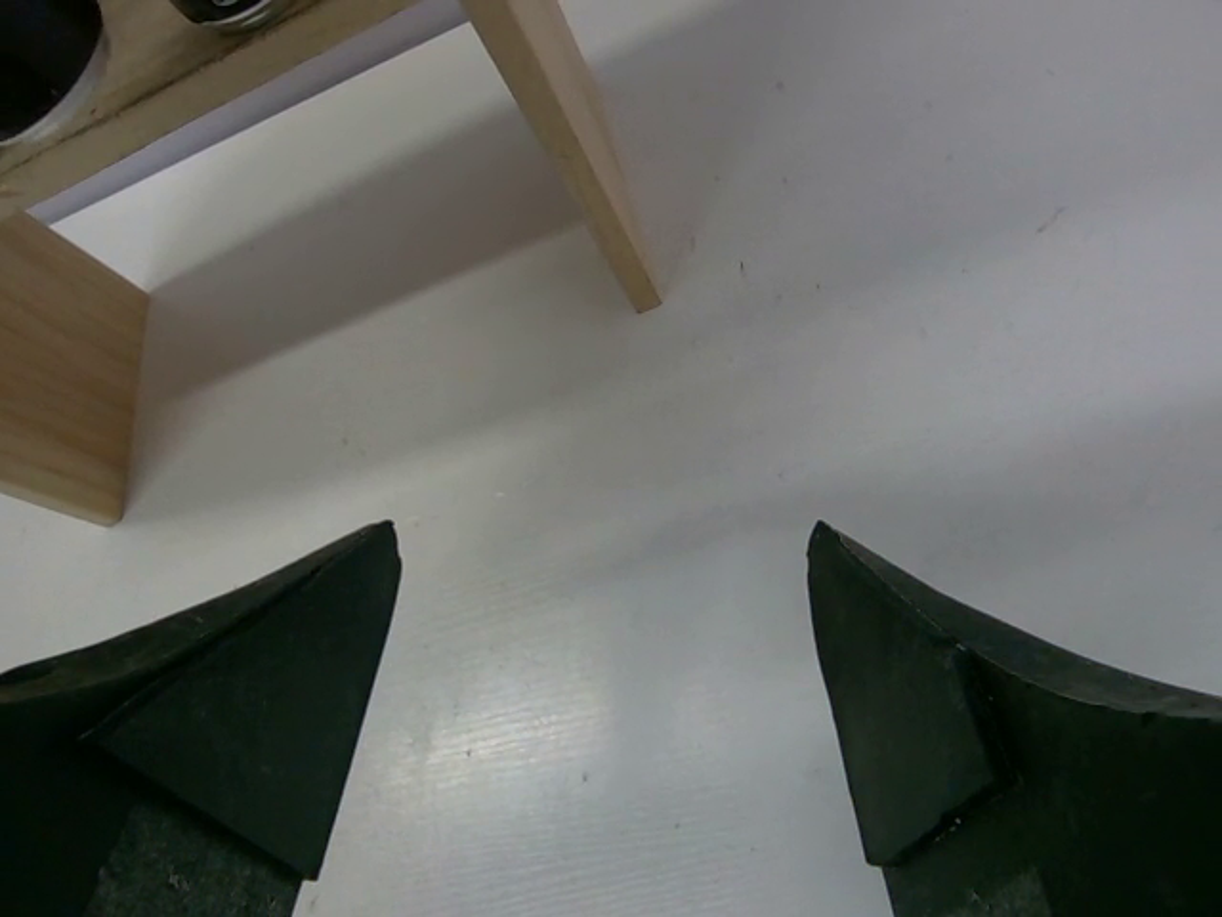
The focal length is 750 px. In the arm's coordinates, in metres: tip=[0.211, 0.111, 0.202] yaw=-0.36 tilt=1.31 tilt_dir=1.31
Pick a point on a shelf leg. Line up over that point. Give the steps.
Shelf leg: at (571, 153)
Where the gripper would land: (782, 677)
Gap right in the image ≈ -0.050 m
Gap up in the image ≈ 0.200 m
Image right, in the arm's axes = (cos(yaw), sin(yaw)) = (cos(-0.36), sin(-0.36)) = (0.936, -0.352)
Image up, in the arm's axes = (-sin(yaw), cos(yaw)) = (0.352, 0.936)
Move = gap right * image right + gap up * image up = -0.050 * (0.936, -0.352) + 0.200 * (0.352, 0.936) = (0.024, 0.205) m
New position = tip + move = (0.211, 0.111) + (0.024, 0.205) = (0.235, 0.316) m
Distance to move = sqrt(0.024^2 + 0.205^2) = 0.206 m
Lined up to begin with (within 0.02 m)? 0.206 >= 0.02, so no
